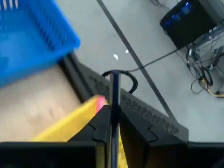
need distance the yellow bin at 75,122 to point 64,110
Round it.
Answer: 6 cm
Give me the depth of the yellow bin at 75,122. Round it.
Answer: 13 cm
Which one is more in the foreground, the thin dark stick at 113,88 or point 136,94?
Answer: the thin dark stick at 113,88
